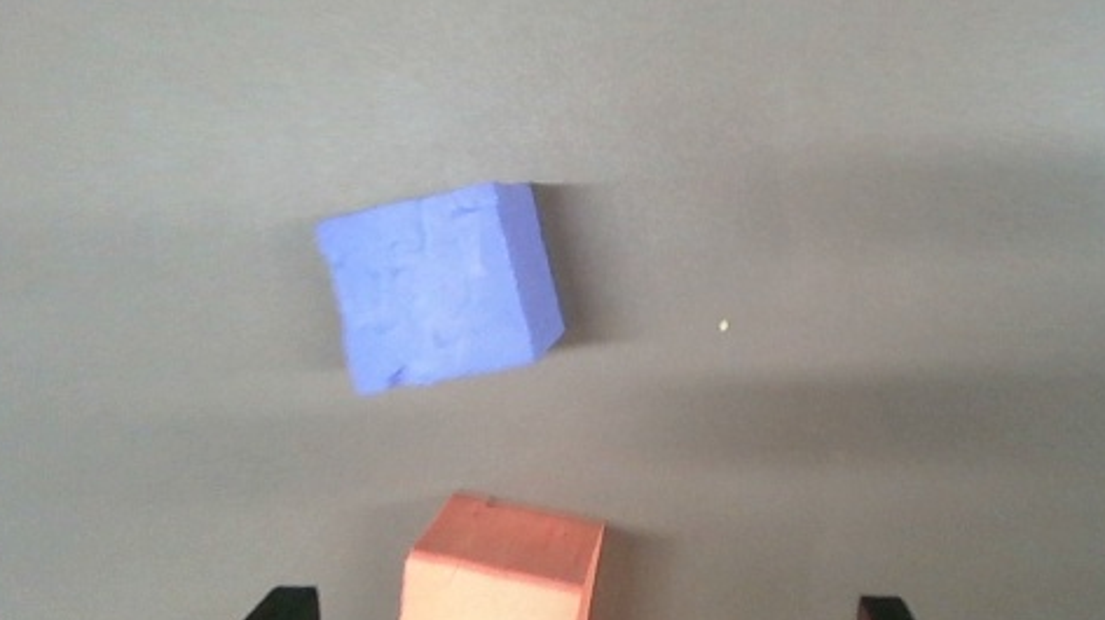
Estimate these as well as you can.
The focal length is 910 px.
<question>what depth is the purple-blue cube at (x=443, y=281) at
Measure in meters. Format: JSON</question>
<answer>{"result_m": 0.29}</answer>
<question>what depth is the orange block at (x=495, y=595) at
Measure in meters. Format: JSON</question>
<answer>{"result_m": 0.31}</answer>
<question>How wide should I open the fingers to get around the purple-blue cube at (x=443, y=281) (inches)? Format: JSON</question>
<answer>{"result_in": 3}</answer>
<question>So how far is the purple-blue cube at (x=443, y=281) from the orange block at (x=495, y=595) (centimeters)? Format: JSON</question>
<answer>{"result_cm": 11}</answer>
